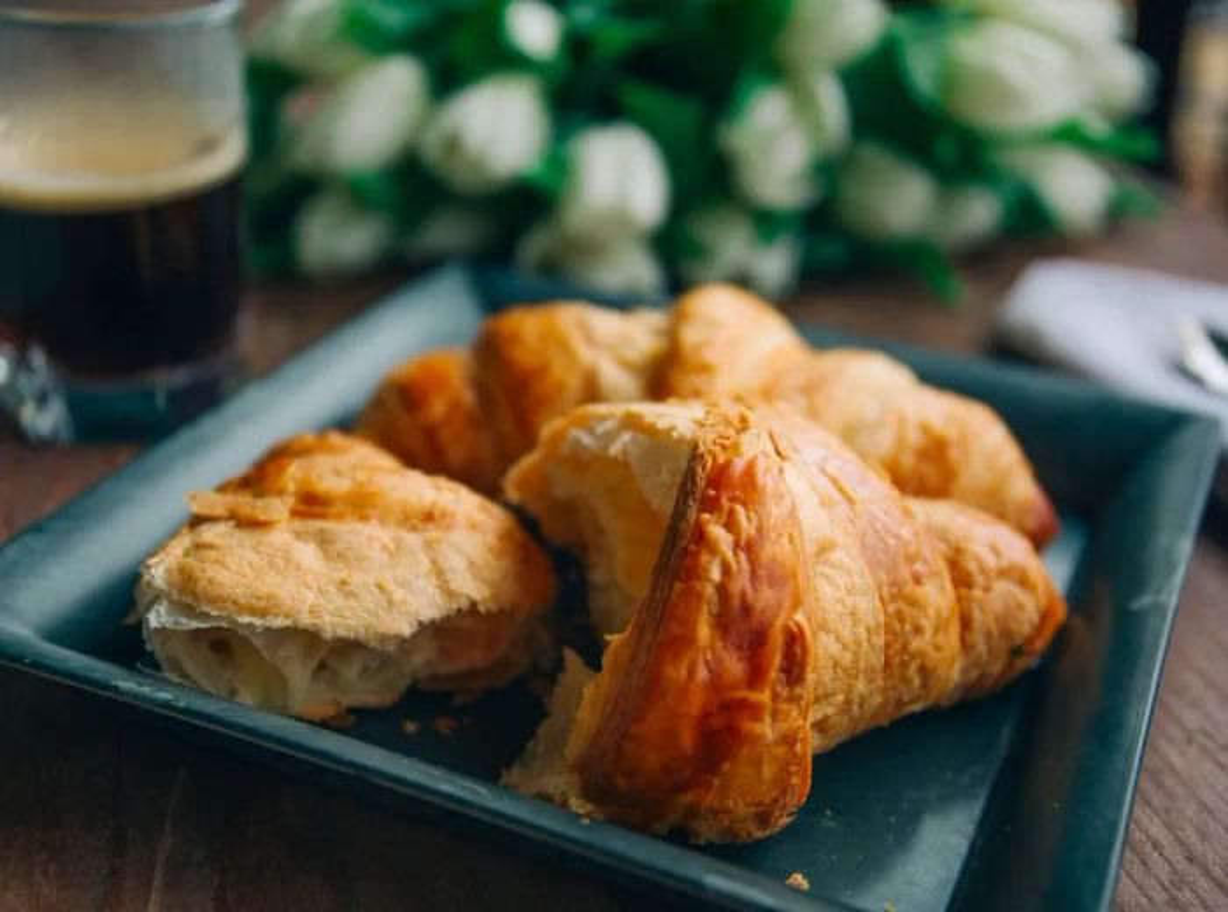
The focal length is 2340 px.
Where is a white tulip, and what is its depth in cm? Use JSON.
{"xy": [592, 260], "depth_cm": 66.1}
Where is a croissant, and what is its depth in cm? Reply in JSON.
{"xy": [695, 363], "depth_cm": 52.5}
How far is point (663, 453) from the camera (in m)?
0.47
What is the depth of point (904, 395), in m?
0.53
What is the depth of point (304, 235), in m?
0.67
